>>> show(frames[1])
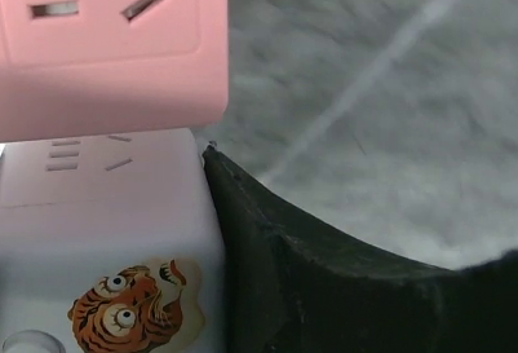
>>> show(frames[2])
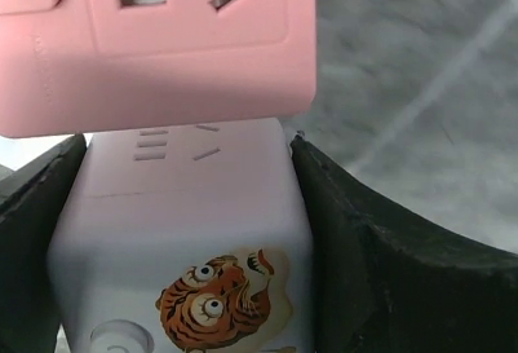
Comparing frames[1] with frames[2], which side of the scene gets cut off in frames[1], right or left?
Left.

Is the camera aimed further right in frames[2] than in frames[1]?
No.

